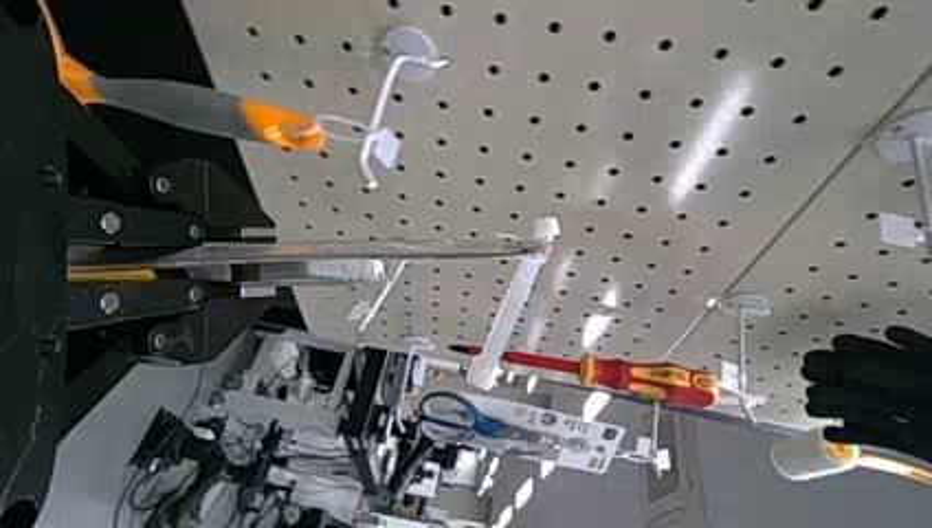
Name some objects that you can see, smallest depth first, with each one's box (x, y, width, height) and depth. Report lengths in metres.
- orange gray handled tool: [40, 0, 285, 150], 0.235 m
- white pegboard hook: [358, 26, 93, 163], 0.268 m
- orange gray handled tool: [451, 345, 268, 62], 0.339 m
- black glove: [802, 326, 130, 136], 0.347 m
- white pegboard hook: [719, 295, 53, 130], 0.396 m
- blue handled scissors: [420, 392, 97, 50], 0.488 m
- white pegboard hook: [387, 337, 48, 96], 0.548 m

